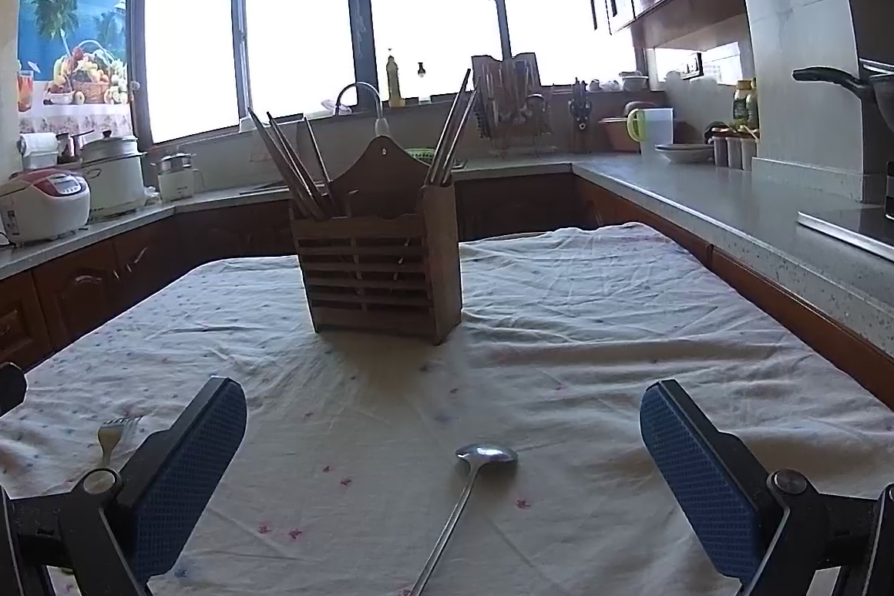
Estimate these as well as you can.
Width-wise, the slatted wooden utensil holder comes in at 15.0 cm.
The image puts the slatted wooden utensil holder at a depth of 40.0 cm.
